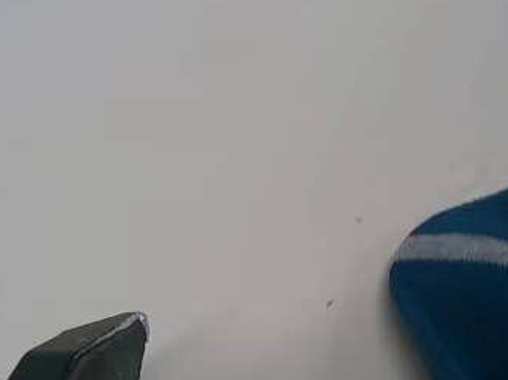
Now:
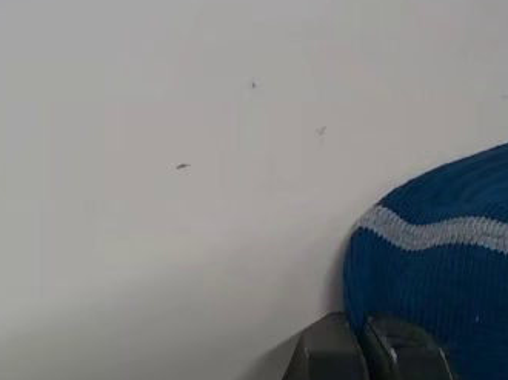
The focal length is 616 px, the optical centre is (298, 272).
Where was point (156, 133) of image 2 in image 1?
[294, 288]
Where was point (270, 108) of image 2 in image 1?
[371, 241]
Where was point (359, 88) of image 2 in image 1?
[434, 201]
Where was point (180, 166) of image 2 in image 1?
[321, 311]
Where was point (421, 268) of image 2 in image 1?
moved
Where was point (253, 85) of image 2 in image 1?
[352, 225]
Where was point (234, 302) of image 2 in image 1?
out of view
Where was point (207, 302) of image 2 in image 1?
out of view
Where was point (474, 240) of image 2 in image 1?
moved
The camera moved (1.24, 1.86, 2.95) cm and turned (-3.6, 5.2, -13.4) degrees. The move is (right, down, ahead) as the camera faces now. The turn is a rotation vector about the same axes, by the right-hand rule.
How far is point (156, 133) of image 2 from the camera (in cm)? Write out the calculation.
In image 1: (294, 288)
Lens distortion: small
Without the rotation = (294, 288) rotated by (3.6, -5.2, 13.4) degrees = (239, 242)
Disparity in y = 242 - 133 = 109 px
Pixels from centre = 242 - 272 = -30 px
Depth = (focal length · move down - pixels from centre · move ahead) / disparity = (616 · 1.86 - (-30) · 2.95) / 109 = (1145.76 - (-88.5)) / 109 = 1234.26 / 109 = 11.3 cm
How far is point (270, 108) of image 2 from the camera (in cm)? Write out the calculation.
In image 1: (371, 241)
Lens distortion: small
Without the rotation = (371, 241) rotated by (3.6, -5.2, 13.4) degrees = (325, 214)
Disparity in y = 214 - 108 = 106 px
Pixels from centre = 214 - 272 = -58 px
Depth = (focal length · move down - pixels from centre · move ahead) / disparity = (616 · 1.86 - (-58) · 2.95) / 106 = (1145.76 - (-171.1)) / 106 = 1316.86 / 106 = 12.4 cm
